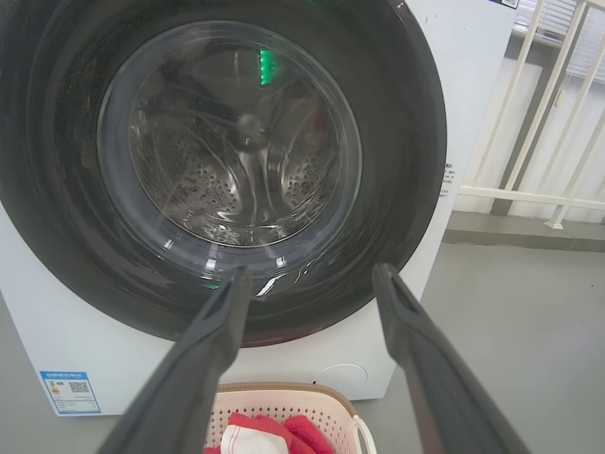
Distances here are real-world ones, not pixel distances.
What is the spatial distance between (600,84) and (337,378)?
1663 millimetres

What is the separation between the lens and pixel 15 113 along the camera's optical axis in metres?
0.296

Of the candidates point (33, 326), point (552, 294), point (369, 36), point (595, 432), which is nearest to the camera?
point (369, 36)

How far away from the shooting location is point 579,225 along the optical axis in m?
1.436

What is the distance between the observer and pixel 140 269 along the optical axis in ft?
1.317

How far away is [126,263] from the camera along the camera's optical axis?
0.396 meters

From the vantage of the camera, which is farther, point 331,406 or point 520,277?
point 520,277

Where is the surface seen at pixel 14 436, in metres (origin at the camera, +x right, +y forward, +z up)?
(-0.425, 0.432, -0.307)

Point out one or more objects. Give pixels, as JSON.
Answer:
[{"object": "glass", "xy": [227, 145]}]

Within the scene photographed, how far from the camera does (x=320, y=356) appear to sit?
0.473 metres

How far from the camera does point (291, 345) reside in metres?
0.462

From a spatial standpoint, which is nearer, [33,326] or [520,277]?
[33,326]

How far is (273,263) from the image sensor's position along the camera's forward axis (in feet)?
1.362

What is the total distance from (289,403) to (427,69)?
476 millimetres

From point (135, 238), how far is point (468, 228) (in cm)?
126.3

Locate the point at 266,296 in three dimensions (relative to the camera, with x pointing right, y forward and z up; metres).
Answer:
(-0.048, 0.423, -0.096)

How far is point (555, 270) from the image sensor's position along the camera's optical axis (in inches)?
48.28

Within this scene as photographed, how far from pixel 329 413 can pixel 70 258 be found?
16.16 inches
